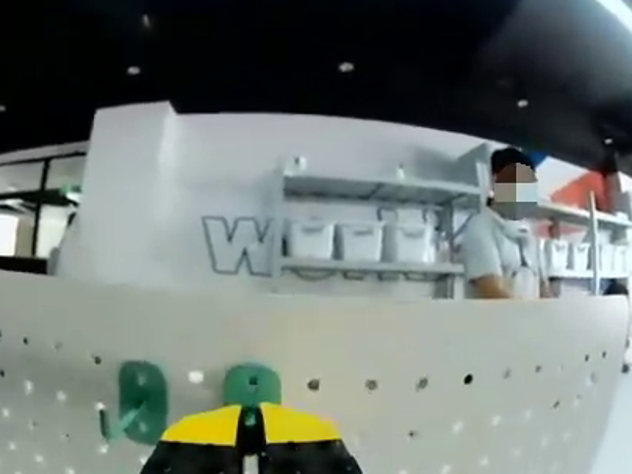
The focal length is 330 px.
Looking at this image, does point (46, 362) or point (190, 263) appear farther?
point (190, 263)

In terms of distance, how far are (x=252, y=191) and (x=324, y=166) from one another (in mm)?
640

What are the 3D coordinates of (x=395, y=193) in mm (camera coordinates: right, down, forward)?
(611, -333, 2486)

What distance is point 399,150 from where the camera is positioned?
283.9 centimetres

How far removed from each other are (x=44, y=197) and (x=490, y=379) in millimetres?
4258

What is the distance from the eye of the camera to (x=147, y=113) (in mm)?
2463

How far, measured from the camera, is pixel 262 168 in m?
2.717

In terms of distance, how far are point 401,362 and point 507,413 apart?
8.0 centimetres

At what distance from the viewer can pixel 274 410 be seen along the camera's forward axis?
102 millimetres

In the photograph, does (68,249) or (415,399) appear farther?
(68,249)

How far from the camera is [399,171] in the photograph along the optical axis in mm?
2249

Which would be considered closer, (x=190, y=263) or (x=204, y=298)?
(x=204, y=298)

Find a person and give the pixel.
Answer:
[498,255]

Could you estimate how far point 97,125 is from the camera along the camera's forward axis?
2.382 metres

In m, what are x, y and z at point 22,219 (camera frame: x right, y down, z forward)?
(-3.441, -0.258, 2.807)

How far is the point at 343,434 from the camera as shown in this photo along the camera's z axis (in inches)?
5.25

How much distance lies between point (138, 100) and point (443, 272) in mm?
2870

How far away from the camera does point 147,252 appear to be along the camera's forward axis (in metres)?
2.315

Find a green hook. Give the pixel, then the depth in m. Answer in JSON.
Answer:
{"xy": [251, 384], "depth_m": 0.127}
